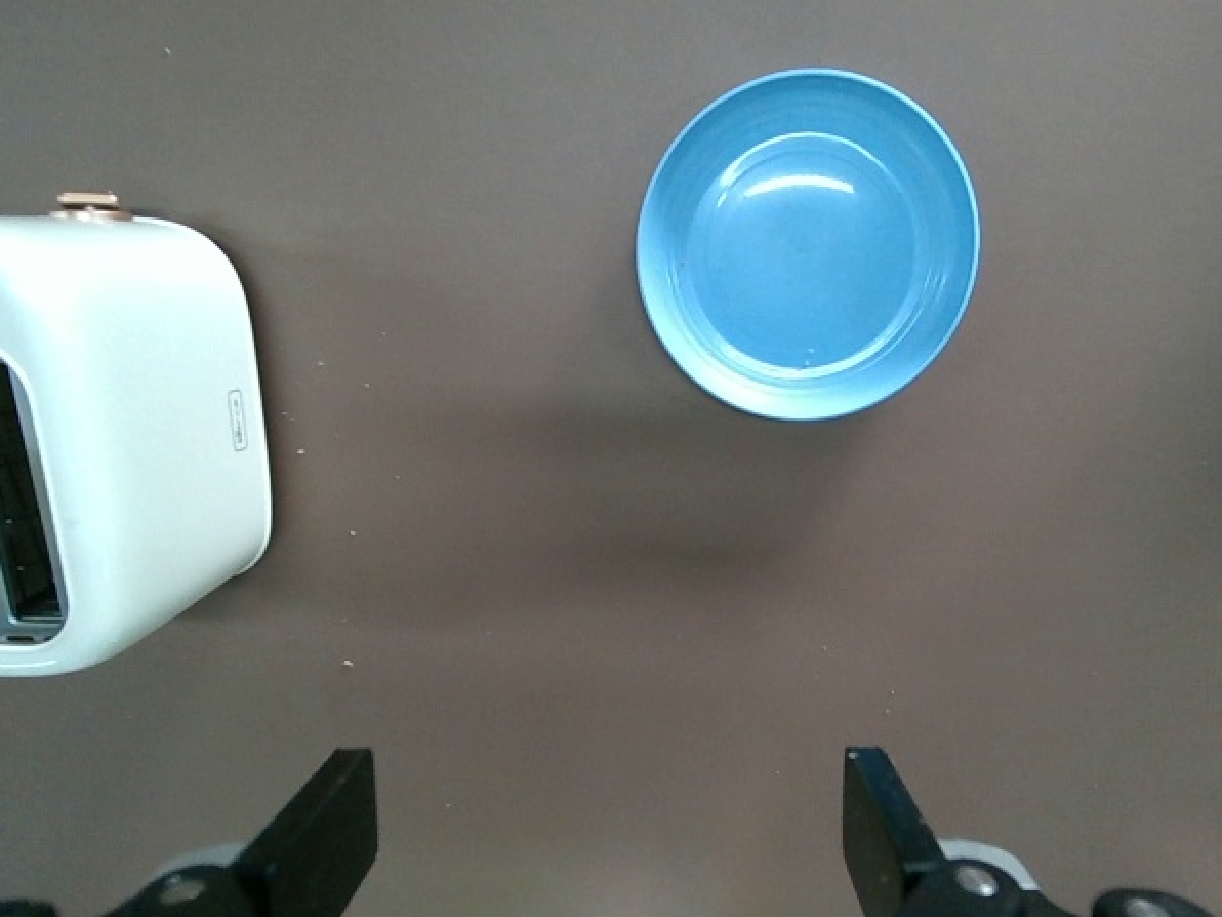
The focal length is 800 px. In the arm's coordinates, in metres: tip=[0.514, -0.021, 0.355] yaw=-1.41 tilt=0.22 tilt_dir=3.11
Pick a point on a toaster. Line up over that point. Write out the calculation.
Toaster: at (124, 466)
Spot straight below the gripper: (670, 391)
Error right in the image ≈ -0.263 m
Error up in the image ≈ -0.003 m
Image right, in the arm's axes = (cos(yaw), sin(yaw)) = (cos(-1.41), sin(-1.41)) = (0.160, -0.987)
Image up, in the arm's axes = (-sin(yaw), cos(yaw)) = (0.987, 0.160)
Move = error right × image right + error up × image up = -0.263 × (0.160, -0.987) + (-0.003) × (0.987, 0.160) = (-0.045, 0.259) m
Goal = tip + move = (0.514, -0.021) + (-0.045, 0.259) = (0.469, 0.238) m
Length of the move = √((-0.045)² + 0.259²) = 0.263 m
Lined up before moving (within 0.02 m)? 0.263 ≥ 0.02, so no
